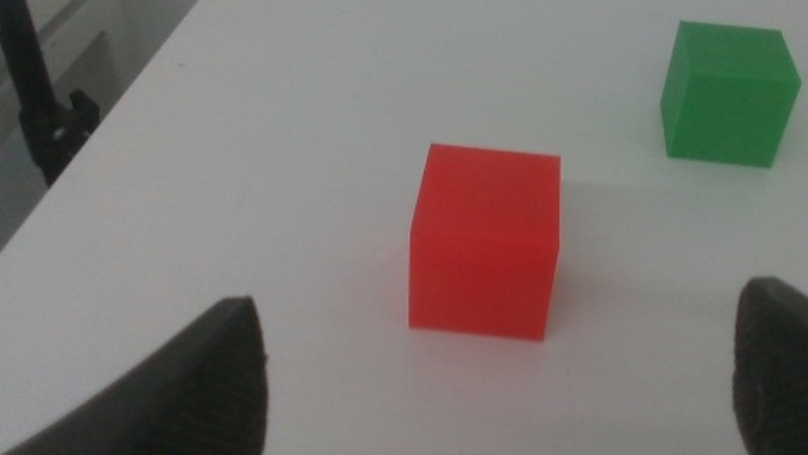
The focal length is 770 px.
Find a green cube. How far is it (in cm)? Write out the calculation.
Location: (726, 91)
Opposite edges: (722, 162), (738, 25)
Span in the image = √((738 − 722)² + (162 − 25)²) = 138 px
Real span ≈ 6.8 cm
Distance = focal length × real span / span in the image = 770 × 6.8 / 138 = 37.9 cm
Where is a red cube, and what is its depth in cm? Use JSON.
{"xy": [486, 237], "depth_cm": 25.8}
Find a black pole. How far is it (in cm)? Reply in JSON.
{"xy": [6, 26], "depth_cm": 40.2}
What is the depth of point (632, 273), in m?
0.321
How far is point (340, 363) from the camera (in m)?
0.278
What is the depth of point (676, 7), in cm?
52.3
